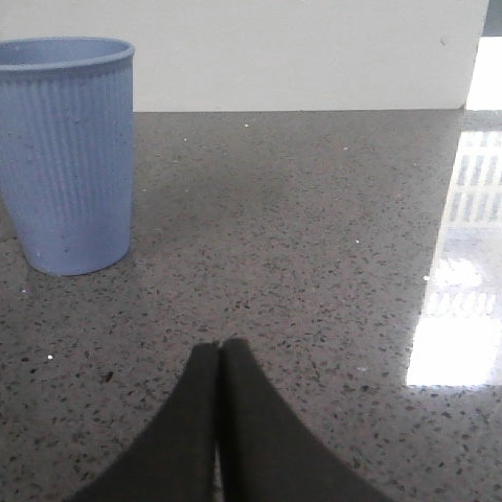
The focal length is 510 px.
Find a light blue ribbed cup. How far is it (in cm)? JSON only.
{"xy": [49, 99], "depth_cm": 21.4}
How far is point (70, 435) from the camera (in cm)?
18.0
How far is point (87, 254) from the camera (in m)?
0.263
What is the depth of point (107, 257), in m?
0.272
